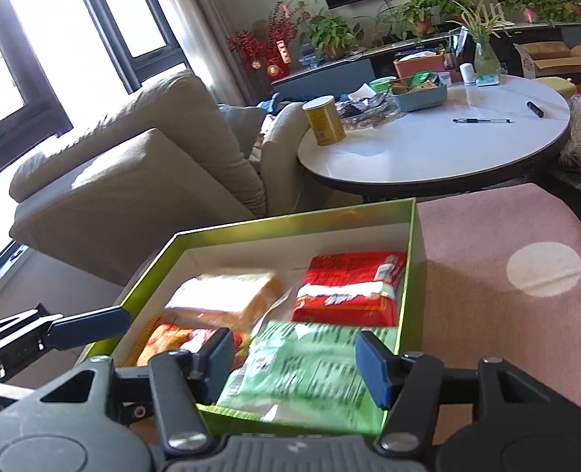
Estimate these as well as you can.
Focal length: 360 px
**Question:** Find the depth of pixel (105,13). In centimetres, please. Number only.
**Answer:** 151.3

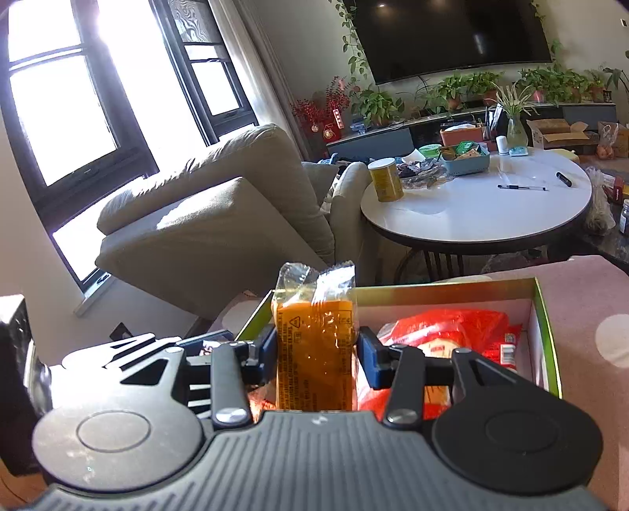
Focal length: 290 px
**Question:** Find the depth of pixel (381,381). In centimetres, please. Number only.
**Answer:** 9.1

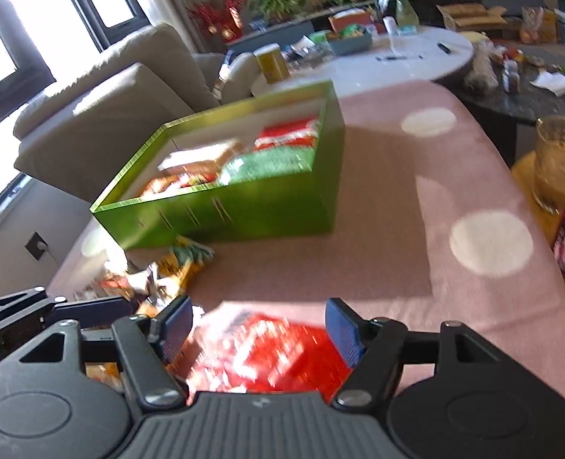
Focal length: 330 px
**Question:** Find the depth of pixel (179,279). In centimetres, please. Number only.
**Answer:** 28.1

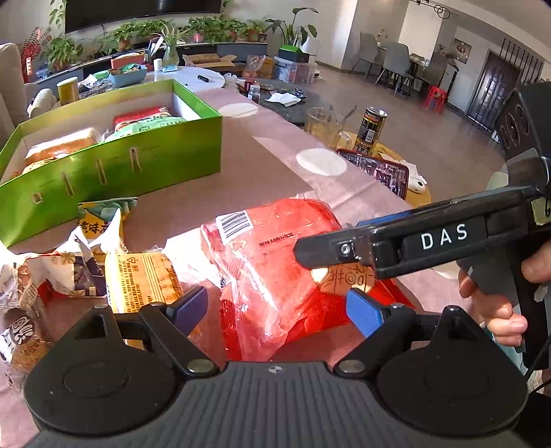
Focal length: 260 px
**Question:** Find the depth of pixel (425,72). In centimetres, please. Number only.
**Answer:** 364.5

